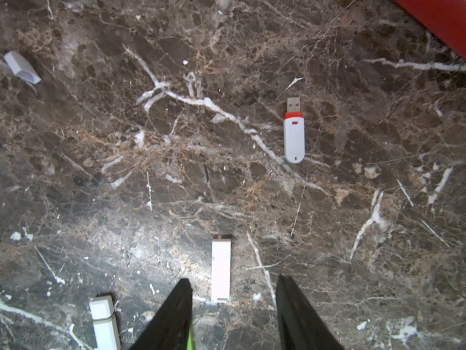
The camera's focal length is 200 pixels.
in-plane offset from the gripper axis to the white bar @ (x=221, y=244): left 1.4 cm and down 4.9 cm
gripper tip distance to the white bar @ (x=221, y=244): 9.2 cm
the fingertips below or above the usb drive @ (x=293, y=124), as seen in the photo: below
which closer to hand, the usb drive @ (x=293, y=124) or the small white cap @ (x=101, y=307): the usb drive
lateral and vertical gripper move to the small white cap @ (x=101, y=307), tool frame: left 12.7 cm and down 10.0 cm
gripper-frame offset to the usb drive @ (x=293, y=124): right 5.2 cm, up 4.6 cm and forward 11.7 cm
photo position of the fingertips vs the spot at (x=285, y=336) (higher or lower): higher
